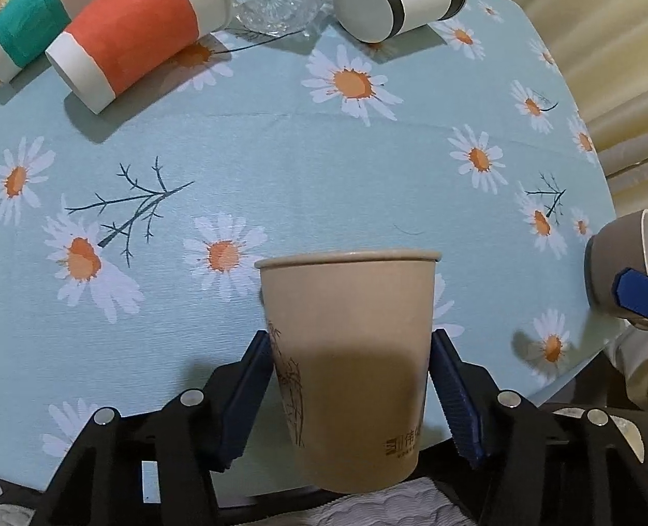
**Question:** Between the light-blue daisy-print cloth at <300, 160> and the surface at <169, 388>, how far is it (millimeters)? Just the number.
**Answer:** 132

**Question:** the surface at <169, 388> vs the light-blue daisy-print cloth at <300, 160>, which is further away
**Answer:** light-blue daisy-print cloth at <300, 160>

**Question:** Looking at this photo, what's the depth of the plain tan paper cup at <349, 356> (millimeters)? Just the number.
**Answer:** 91

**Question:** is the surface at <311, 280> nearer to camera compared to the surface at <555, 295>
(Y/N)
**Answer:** Y

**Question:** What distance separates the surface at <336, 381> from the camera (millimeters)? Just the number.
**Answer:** 92

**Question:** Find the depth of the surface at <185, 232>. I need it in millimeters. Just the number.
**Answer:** 142

